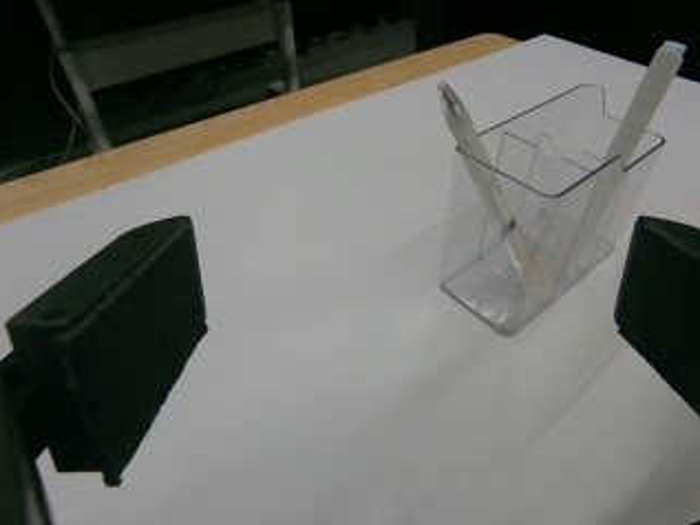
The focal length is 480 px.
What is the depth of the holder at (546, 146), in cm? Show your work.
Actual size ~ 15.3 cm
Opposite edges: (455, 298), (604, 114)
Size in pixels = sqrt((604 - 455)**2 + (298 - 114)**2) = 237 px
Distance from the camera = focal length * actual size / size in pixels = 480 * 15.3 / 237 = 31.0 cm
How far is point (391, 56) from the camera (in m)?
2.422
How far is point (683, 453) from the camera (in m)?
0.234
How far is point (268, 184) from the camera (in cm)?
40.5
